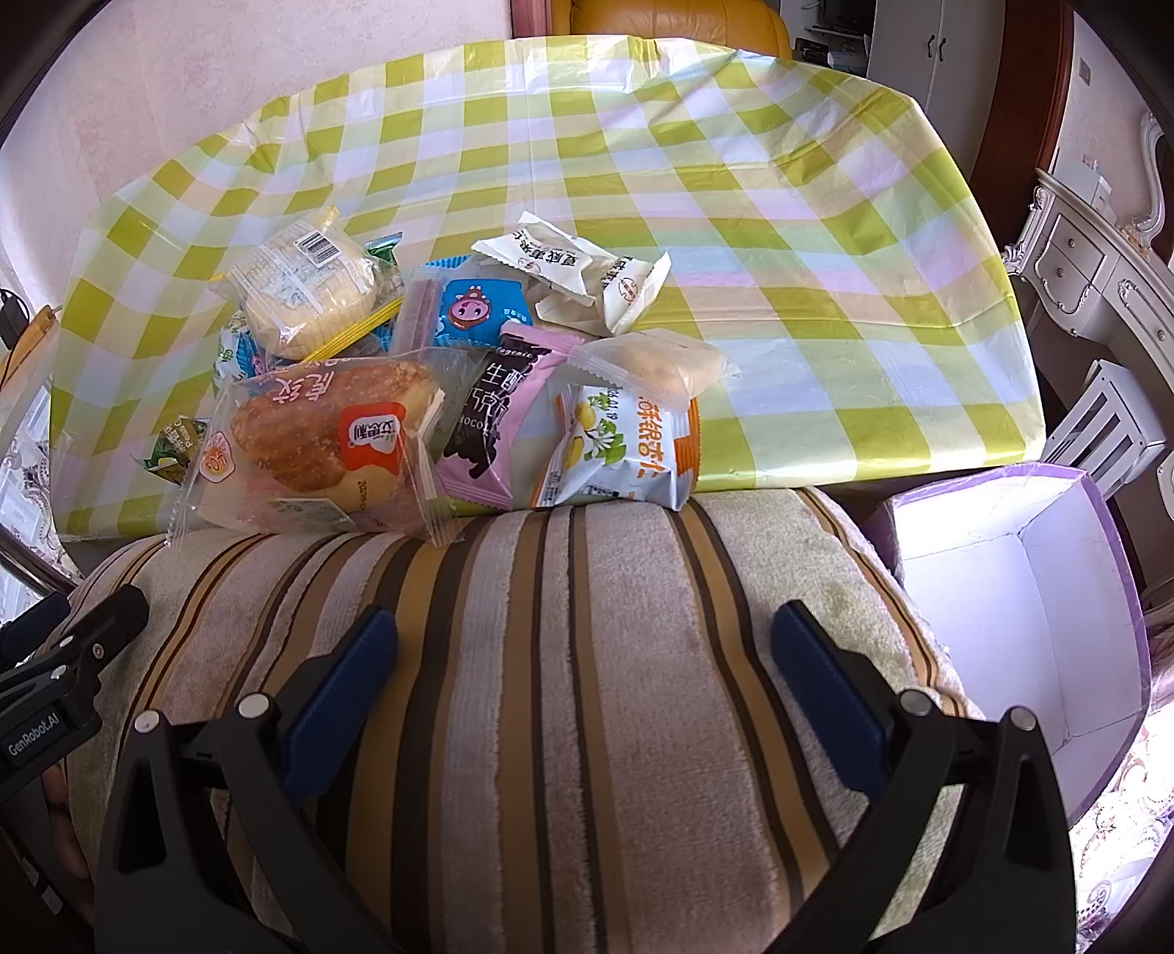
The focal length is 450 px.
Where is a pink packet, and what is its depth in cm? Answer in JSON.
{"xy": [470, 468], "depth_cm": 17.9}
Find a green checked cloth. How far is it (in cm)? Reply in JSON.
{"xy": [829, 243], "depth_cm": 30.6}
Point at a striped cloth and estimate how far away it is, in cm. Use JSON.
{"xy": [585, 759], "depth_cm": 7.9}
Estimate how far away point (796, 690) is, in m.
0.087
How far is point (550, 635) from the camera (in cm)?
10.7
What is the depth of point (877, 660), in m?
0.098
